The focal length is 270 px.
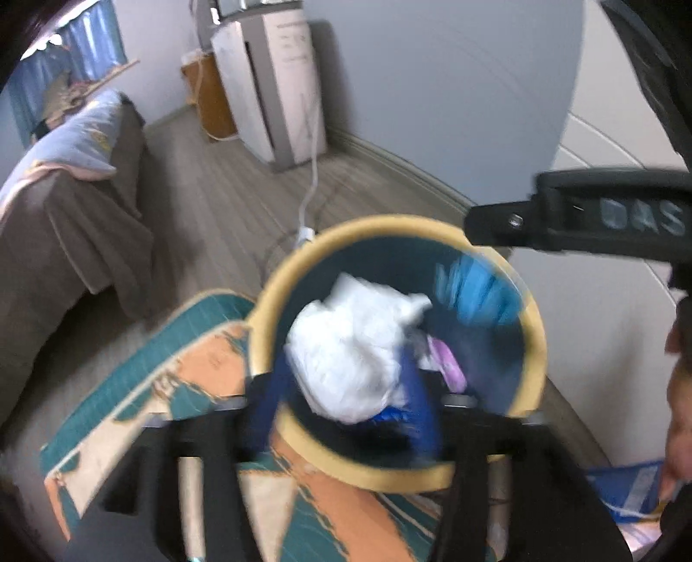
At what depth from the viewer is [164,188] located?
0.943 m

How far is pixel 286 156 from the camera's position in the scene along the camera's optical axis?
0.831 metres

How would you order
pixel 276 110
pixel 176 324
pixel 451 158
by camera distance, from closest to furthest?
pixel 176 324 < pixel 451 158 < pixel 276 110

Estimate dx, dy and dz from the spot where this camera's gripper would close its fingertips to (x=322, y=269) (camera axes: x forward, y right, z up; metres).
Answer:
(0.147, -0.025, 0.052)

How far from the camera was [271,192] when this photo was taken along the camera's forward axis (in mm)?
789

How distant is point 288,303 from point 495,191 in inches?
20.19

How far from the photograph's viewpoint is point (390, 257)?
1.006 ft

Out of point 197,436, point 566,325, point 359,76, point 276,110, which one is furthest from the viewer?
point 276,110

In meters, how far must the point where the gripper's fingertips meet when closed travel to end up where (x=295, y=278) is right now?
0.140

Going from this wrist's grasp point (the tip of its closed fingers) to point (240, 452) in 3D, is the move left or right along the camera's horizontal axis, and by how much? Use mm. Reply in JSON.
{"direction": "left", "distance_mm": 31}

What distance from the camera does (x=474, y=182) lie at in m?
0.539

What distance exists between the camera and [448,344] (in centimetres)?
37.4

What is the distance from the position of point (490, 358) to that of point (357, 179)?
678 mm

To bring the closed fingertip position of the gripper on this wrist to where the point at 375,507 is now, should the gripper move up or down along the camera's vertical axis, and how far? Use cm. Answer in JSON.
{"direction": "down", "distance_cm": 13.8}

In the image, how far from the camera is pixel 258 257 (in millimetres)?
632

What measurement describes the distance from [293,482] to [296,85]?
928 millimetres

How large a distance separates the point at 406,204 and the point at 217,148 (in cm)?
101.0

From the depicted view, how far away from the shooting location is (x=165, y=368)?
0.729 feet

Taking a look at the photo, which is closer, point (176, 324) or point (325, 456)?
point (325, 456)

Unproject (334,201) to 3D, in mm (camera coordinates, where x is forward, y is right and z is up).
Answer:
(730, -35, 239)

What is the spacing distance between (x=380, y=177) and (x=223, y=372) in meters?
0.736

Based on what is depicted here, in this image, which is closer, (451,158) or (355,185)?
(451,158)

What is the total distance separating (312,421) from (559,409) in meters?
0.483

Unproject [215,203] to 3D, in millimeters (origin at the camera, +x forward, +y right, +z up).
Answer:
(799, -448, 280)

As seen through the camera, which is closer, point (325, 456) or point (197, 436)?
point (197, 436)

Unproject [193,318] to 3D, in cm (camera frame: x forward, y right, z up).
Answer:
(25.7, -16.8, -3.6)

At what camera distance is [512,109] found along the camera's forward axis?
1.121 ft
